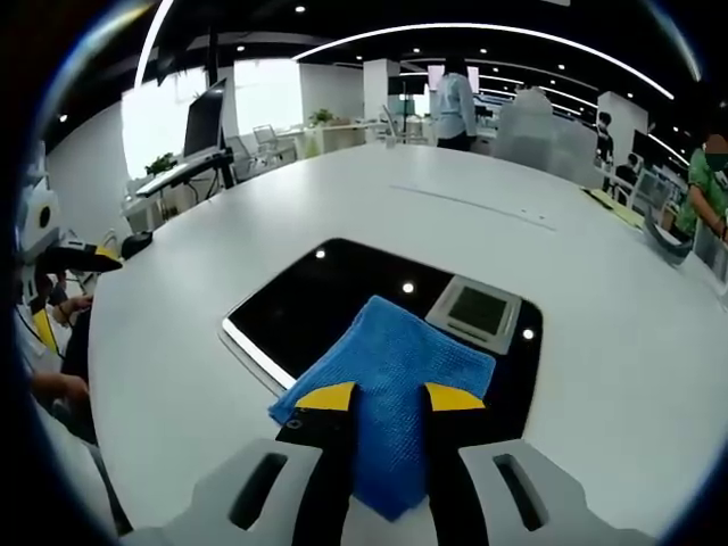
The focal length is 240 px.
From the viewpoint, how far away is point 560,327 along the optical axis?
0.535ft

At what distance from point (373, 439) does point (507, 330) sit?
0.417 feet

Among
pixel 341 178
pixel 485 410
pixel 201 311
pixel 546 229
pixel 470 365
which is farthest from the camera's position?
pixel 341 178

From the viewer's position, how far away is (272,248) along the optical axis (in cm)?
27.7

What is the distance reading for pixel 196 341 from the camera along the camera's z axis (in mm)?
164

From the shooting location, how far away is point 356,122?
426.1 centimetres

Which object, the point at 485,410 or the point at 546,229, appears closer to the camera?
the point at 485,410

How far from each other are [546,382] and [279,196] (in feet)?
1.677

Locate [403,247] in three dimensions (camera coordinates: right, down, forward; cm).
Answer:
(3.1, -3.4, 26.5)

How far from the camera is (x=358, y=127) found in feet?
13.317

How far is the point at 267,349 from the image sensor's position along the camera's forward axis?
0.516ft

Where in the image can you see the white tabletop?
[637,340]

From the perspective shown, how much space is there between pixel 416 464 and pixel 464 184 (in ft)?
1.650

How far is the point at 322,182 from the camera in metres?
0.493

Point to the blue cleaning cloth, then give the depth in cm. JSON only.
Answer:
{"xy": [387, 394], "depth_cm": 11.0}

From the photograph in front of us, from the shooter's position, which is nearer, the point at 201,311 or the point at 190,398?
the point at 190,398

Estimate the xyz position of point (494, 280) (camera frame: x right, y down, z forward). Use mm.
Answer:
(117, 2, 215)

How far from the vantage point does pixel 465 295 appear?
0.193m

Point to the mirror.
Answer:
(340, 306)

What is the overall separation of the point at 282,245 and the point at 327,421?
0.806ft
